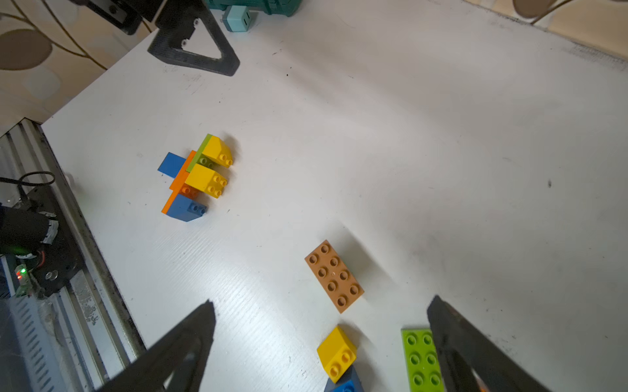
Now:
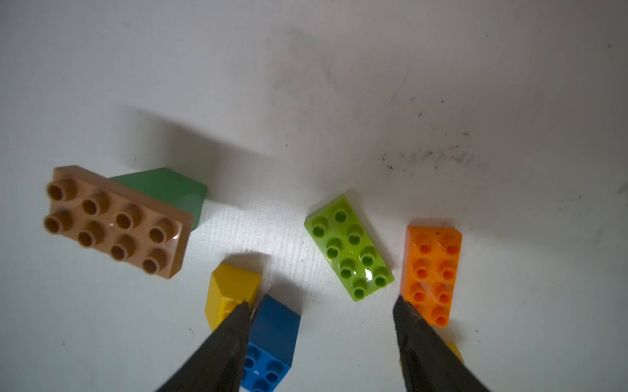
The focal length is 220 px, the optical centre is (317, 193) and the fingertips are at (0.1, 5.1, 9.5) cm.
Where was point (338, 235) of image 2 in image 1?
[420, 351]
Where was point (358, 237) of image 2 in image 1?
[433, 360]
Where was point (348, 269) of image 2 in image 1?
[419, 378]
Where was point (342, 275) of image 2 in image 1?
[414, 381]
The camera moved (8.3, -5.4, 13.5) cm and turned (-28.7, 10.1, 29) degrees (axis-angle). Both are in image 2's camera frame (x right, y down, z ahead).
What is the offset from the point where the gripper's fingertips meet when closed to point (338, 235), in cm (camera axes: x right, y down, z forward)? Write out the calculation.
In image 1: (420, 351)
Lens distortion: small
With the camera's turn undone = (420, 351) rotated by (28.7, -10.1, -29) degrees = (392, 174)
Shift in y = 174 - 235 = -61 px
Pixels from centre = 174 - 193 = -19 px
Depth = (focal length × move down - pixels from centre × move ahead) / shift = (220 × (-5.4) - (-19) × 13.5) / (-61) = (-1188 - (-256.5)) / (-61) = -931.5 / (-61) = 15.3 cm
Right of the camera ≈ 1.4 cm
Down from the camera ≈ 2.7 cm
From the fingertips = (right, down, depth) - fingertips = (1.4, 2.7, 15.3) - (0.1, 5.1, 9.5) = (1.3, -2.4, 5.8) cm
Between the fingers? no
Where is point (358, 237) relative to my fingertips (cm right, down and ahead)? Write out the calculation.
In image 1: (433, 360)
Lens distortion: small, but non-square pixels can throw off triangulation
Depth by eye ≈ 14.3 cm
Right of the camera ≈ 2.7 cm
Down from the camera ≈ 2.7 cm
From the fingertips = (right, down, depth) - fingertips = (2.7, 2.7, 14.3) - (0.1, 5.1, 9.5) = (2.6, -2.4, 4.8) cm
Between the fingers? no
